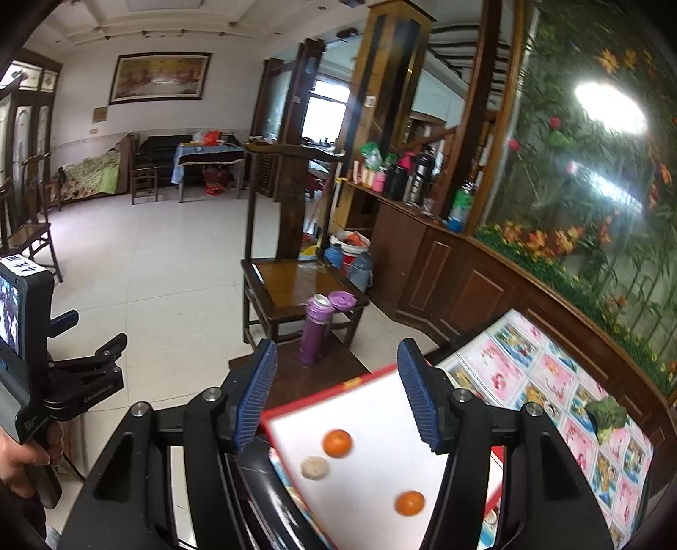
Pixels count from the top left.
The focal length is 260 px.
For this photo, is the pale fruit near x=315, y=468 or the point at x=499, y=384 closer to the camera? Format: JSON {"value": "pale fruit near x=315, y=468"}
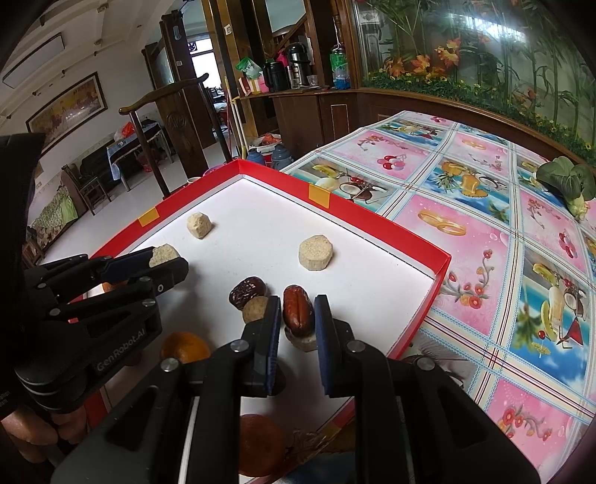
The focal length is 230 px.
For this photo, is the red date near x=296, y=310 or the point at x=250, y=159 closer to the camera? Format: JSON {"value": "red date near x=296, y=310"}
